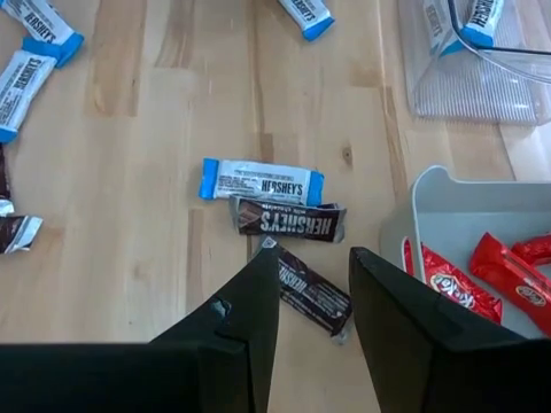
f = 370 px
The distance from the camera to the grey basket near 519,248 comes out to twenty-seven centimetres.
The depth of point 55,227 is twenty-seven centimetres.
Between the grey basket near 519,248 and the brown bar near 312,295, the distance is sixteen centimetres.
The distance from the camera to point 260,283 is eight centimetres.
In this image, the depth of the brown bar near 312,295 is roughly twenty-six centimetres.
The Euclidean distance from point 230,46 to point 390,290 measures thirty-one centimetres.
